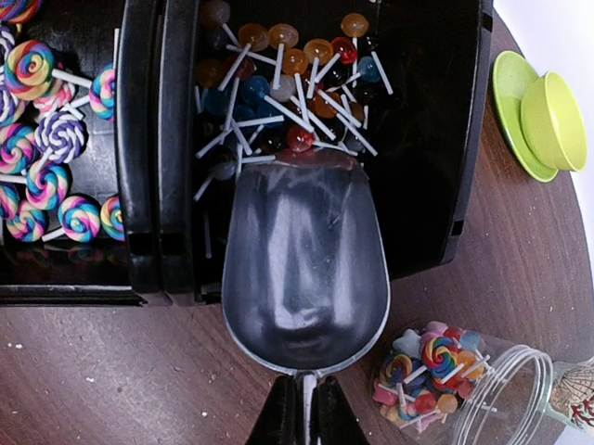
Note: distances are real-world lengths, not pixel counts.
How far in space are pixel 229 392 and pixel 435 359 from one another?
0.422 ft

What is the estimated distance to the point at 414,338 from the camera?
19.3 cm

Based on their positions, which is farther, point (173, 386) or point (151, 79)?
point (173, 386)

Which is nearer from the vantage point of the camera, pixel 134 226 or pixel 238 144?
pixel 134 226

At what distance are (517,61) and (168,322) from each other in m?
0.42

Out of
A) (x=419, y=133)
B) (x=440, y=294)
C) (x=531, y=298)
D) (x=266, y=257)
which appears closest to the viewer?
(x=266, y=257)

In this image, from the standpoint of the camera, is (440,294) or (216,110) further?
(440,294)

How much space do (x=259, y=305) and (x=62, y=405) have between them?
159mm

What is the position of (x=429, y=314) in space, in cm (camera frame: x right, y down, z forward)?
(9.8, 7.2, 22.1)

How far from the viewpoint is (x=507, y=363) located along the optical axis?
126 mm

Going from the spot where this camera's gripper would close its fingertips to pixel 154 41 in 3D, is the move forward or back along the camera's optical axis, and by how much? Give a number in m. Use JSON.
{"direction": "back", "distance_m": 0.026}

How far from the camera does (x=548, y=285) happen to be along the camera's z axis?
0.969ft

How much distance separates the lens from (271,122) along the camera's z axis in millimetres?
142

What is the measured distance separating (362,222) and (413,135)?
5.3 centimetres

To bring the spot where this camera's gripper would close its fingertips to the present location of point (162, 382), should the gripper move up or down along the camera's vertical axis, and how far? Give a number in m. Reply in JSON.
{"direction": "down", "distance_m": 0.040}

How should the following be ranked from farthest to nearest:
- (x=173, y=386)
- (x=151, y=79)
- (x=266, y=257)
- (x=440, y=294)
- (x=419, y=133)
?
(x=440, y=294) > (x=173, y=386) > (x=419, y=133) > (x=266, y=257) > (x=151, y=79)

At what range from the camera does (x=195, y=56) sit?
0.07 meters

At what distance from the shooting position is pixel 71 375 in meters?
0.14

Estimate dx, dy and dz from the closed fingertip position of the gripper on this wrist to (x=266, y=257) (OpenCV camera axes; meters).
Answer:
(-0.014, -0.041, 0.021)

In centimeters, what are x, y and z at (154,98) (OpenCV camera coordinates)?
(-3.8, -3.1, 7.1)

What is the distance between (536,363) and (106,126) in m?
0.27

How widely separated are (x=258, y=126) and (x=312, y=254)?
0.07 m

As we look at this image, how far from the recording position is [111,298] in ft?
0.38

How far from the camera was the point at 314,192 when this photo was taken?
0.423 ft

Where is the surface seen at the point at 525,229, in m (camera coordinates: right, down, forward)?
(0.237, 0.010, 0.276)

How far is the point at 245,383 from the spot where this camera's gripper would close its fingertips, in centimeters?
9.8

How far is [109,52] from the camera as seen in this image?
0.12 metres
